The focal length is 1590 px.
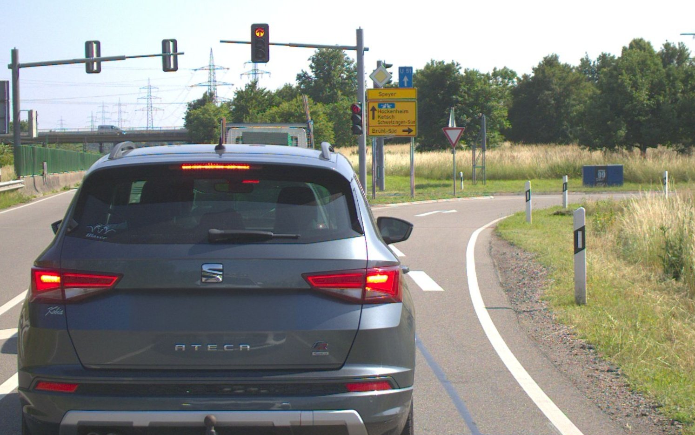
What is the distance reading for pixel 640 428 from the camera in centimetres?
960

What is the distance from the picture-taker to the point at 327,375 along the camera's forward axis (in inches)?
261

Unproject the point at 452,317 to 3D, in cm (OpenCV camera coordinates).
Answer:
(104, 99, 1581)

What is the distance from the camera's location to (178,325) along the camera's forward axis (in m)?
6.67

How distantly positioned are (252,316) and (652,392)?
15.9 feet

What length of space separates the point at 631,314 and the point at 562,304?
1866 mm

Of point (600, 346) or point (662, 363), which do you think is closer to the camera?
point (662, 363)

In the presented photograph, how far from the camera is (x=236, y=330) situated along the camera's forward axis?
21.8 feet

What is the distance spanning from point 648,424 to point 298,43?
48.4m

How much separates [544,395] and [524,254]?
16.1m

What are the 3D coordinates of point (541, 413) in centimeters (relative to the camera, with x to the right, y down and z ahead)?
(119, 120, 985)

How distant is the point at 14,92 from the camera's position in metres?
60.7

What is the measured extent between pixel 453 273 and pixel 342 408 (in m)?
15.2

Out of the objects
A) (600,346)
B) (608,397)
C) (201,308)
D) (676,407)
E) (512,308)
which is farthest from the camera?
(512,308)

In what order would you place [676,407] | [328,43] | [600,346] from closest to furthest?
[676,407]
[600,346]
[328,43]

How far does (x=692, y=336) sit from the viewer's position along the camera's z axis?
13854 millimetres

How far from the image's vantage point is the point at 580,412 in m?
9.98

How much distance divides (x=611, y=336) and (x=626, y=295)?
409 cm

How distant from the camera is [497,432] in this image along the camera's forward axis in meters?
9.16

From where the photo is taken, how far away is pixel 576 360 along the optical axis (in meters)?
13.1

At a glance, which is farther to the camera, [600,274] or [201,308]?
[600,274]

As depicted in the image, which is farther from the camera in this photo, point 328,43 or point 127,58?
point 127,58

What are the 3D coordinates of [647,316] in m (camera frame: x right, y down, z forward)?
(2.94, 0.95, 15.65)
